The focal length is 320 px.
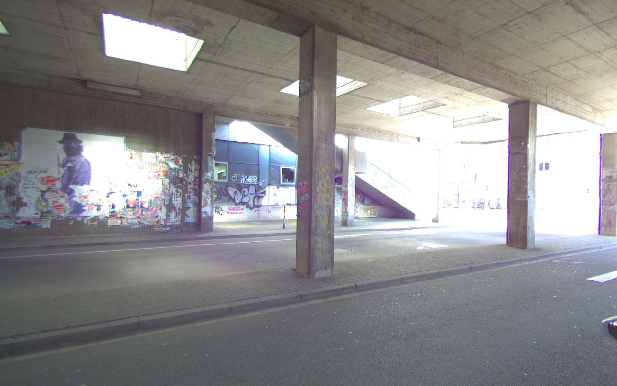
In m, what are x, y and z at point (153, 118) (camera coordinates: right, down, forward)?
(-5.72, -2.69, 11.51)

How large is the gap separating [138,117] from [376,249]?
9297 mm

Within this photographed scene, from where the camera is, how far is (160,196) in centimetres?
1167

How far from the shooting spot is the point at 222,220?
15.9 metres

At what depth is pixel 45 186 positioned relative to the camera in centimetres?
993

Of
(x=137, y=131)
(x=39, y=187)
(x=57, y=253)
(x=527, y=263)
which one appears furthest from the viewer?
(x=137, y=131)

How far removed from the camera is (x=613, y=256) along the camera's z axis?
816cm

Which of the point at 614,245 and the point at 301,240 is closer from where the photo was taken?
the point at 301,240

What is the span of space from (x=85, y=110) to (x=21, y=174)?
103 inches

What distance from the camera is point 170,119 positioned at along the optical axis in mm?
11812

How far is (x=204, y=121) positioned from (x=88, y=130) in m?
3.77

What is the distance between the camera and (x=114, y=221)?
35.8 ft

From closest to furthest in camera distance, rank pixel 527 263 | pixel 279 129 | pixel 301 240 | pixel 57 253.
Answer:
pixel 301 240 < pixel 527 263 < pixel 57 253 < pixel 279 129

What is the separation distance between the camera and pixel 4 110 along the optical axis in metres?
9.40

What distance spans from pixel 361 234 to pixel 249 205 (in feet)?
24.1

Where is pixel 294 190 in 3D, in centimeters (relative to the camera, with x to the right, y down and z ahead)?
(-29, -7, 554)

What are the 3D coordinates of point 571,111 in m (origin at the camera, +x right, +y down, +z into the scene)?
(8.68, -2.70, 10.56)

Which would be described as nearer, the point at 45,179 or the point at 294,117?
the point at 294,117

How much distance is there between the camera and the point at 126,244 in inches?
362

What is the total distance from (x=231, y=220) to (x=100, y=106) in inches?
293

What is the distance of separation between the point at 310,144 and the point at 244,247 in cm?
460

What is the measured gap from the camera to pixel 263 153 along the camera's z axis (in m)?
17.5
